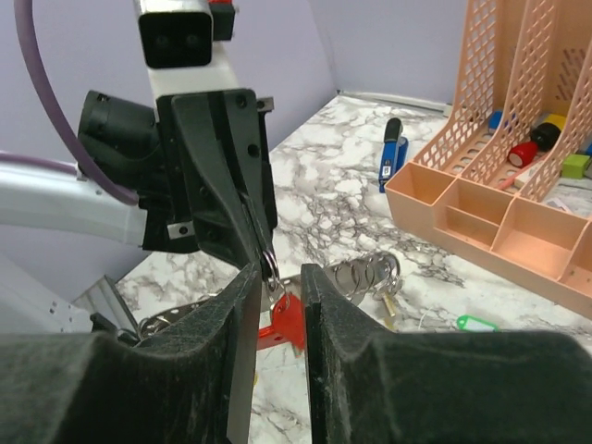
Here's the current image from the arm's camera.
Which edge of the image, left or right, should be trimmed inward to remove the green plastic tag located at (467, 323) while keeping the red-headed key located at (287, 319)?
Right.
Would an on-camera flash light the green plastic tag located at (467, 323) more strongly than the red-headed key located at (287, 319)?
No.
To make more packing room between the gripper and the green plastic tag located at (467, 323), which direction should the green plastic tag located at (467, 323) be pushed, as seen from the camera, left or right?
Right.
